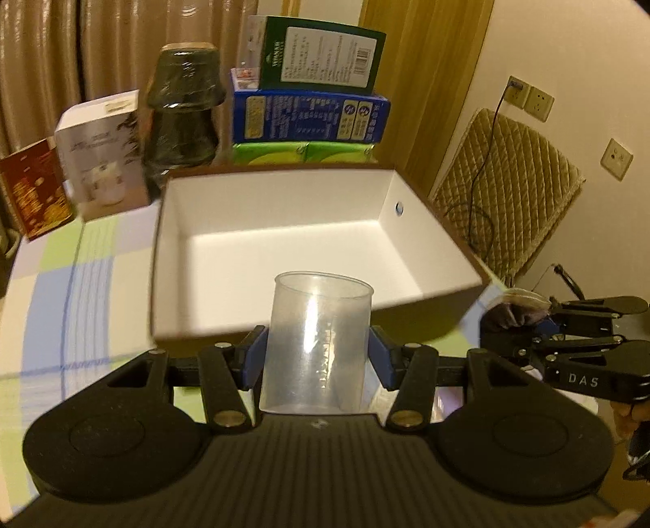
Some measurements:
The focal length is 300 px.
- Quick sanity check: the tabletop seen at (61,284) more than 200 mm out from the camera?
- yes
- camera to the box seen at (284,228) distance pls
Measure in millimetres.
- Looks like 478 mm.
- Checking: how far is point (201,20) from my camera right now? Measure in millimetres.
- Close to 932 mm.
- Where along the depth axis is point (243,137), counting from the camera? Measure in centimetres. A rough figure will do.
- It's about 47 cm away.
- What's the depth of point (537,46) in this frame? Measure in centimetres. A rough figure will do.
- Looks like 56 cm.
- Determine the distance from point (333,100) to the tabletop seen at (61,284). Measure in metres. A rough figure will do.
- Approximately 0.52 m.
